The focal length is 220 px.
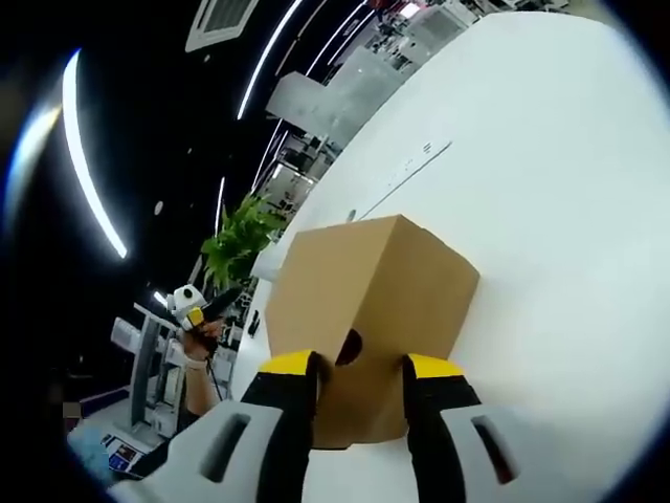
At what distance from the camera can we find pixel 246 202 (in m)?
0.698

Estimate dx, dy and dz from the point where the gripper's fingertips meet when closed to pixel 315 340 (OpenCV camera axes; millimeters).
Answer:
(-33, -3, 2)

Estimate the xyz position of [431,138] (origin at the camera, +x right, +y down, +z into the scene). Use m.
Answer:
(0.130, -0.186, 0.296)

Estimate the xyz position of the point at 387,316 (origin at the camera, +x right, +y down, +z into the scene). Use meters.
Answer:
(0.020, 0.032, 0.110)

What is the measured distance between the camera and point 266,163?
186.21 inches

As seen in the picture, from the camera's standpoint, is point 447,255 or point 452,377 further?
point 447,255

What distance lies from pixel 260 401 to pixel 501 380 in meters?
0.140

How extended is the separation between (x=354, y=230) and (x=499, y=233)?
0.393 feet

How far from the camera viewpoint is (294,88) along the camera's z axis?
3.584 meters

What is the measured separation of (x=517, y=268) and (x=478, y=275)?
0.108 ft

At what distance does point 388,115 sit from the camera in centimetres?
55.5

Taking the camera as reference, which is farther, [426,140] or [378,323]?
[426,140]

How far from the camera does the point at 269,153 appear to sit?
465.2 cm

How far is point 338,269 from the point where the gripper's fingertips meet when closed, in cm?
5.3

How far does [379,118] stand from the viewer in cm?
62.8

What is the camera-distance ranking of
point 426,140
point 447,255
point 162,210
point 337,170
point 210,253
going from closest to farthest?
point 447,255, point 426,140, point 210,253, point 337,170, point 162,210

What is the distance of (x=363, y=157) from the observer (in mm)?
569

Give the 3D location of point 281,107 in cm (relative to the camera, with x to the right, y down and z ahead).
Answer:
(-150.1, -325.2, 384.6)

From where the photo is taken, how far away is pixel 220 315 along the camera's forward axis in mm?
393

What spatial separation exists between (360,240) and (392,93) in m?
0.885

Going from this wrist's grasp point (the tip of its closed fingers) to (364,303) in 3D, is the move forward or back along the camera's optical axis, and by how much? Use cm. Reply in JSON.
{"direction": "back", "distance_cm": 2.3}

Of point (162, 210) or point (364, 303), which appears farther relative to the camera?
point (162, 210)

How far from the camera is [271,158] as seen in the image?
15.569 ft

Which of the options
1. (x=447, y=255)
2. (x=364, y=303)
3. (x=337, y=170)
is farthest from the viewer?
(x=337, y=170)

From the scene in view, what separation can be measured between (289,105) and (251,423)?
5.174 meters

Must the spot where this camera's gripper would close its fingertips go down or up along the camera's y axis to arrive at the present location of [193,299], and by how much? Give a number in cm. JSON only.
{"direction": "down", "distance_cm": 3.5}

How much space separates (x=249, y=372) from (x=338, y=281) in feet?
2.878
